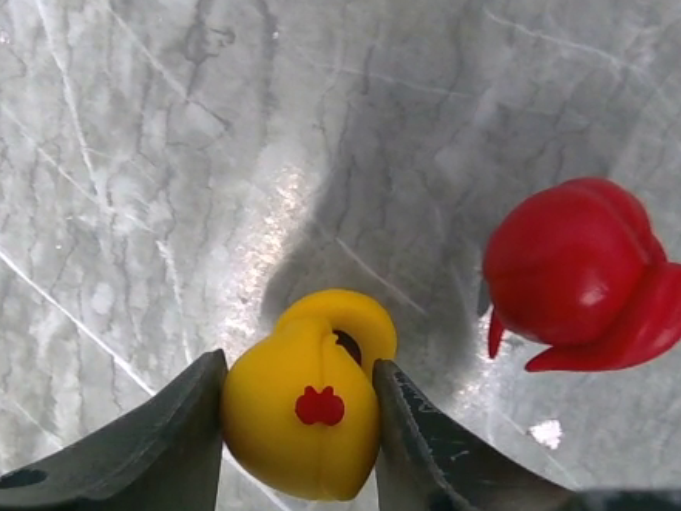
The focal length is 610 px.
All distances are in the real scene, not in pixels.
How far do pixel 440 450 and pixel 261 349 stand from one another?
0.178 feet

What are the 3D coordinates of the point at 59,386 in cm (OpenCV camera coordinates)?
(-8.9, 4.2, 18.7)

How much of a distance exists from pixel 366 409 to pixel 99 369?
0.329ft

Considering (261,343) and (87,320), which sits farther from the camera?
(87,320)

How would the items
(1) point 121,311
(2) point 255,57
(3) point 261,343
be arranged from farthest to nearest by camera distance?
(1) point 121,311, (2) point 255,57, (3) point 261,343

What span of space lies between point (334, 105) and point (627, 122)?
0.230 ft

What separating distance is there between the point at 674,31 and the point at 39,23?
0.155m

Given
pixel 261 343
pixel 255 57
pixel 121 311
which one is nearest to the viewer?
pixel 261 343

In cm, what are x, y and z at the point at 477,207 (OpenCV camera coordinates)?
(3.5, -1.2, 15.5)

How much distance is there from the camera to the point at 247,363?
12.8cm

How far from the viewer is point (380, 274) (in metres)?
0.163

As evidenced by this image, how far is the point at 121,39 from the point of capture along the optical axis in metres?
0.157

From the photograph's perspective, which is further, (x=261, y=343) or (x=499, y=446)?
(x=499, y=446)

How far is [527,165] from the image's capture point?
0.496ft

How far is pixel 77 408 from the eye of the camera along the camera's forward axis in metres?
0.188

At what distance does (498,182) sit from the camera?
0.503 feet

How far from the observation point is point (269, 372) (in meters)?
0.124

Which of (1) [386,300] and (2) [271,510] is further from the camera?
(2) [271,510]

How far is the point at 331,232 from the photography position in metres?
0.162

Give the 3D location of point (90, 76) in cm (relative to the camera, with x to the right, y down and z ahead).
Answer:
(-6.6, -4.7, 16.0)

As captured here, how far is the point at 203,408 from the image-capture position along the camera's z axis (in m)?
0.106

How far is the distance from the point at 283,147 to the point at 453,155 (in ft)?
0.142
